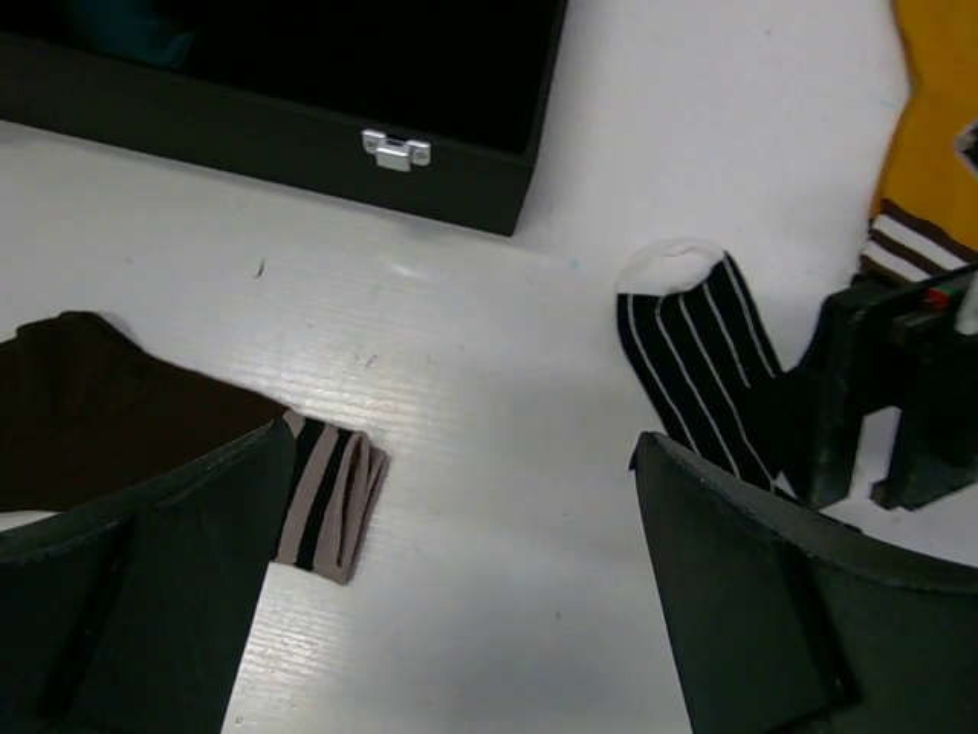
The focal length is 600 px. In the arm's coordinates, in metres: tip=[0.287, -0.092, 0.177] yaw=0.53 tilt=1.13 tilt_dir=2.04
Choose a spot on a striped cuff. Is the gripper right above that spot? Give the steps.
Striped cuff: at (326, 497)
Going straight down, the gripper lands at: (432, 483)
Offset right in the picture ~ -0.053 m
Offset up in the picture ~ -0.009 m
Picture right, in the arm's axes = (cos(yaw), sin(yaw)) = (cos(0.53), sin(0.53)) = (0.863, 0.506)
Picture up, in the arm's axes = (-sin(yaw), cos(yaw)) = (-0.506, 0.863)
Move = offset right * picture right + offset up * picture up = -0.053 * (0.863, 0.506) + (-0.009) * (-0.506, 0.863) = (-0.041, -0.035) m
New position = tip + move = (0.287, -0.092) + (-0.041, -0.035) = (0.246, -0.127) m
Length of the move = sqrt((-0.041)**2 + (-0.035)**2) = 0.054 m
Lined up (within 0.02 m)? 0.054 >= 0.02, so no
